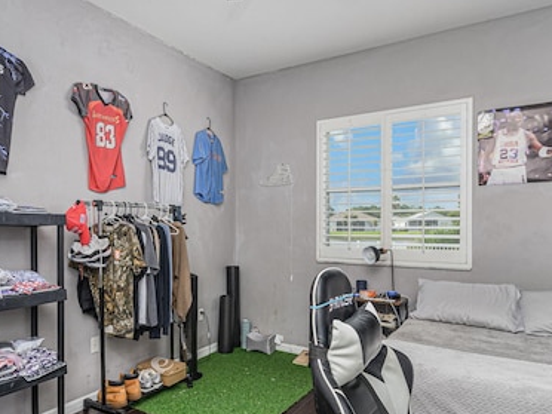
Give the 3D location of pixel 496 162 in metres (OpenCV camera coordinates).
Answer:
(1.73, -0.33, 3.53)

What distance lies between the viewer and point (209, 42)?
12.6 ft

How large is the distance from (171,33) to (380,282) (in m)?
2.89

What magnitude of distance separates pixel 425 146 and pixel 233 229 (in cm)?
212

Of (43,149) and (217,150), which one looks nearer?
(43,149)

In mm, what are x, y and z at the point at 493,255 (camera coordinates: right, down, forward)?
(1725, 411, 3504)

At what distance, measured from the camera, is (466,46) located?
373cm

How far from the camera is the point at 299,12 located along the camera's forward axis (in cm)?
340

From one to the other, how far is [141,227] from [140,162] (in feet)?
2.47

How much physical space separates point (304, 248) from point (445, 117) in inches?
67.9

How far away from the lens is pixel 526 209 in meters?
3.43

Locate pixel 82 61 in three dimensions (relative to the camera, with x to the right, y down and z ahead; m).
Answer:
(-1.42, -1.05, 2.99)

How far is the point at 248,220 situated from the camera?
4.63 metres

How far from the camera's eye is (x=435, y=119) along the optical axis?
3.80m

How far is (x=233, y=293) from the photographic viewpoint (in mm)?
4406

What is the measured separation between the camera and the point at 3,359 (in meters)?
2.02

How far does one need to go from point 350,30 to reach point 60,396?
3554 mm

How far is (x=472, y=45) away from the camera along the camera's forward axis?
371 centimetres

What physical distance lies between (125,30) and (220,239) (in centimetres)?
217

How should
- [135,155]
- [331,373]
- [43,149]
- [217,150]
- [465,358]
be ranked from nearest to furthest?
1. [331,373]
2. [465,358]
3. [43,149]
4. [135,155]
5. [217,150]

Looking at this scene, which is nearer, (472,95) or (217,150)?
(472,95)

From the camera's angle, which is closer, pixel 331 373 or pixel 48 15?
pixel 331 373

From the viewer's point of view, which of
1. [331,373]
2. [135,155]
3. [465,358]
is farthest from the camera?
[135,155]
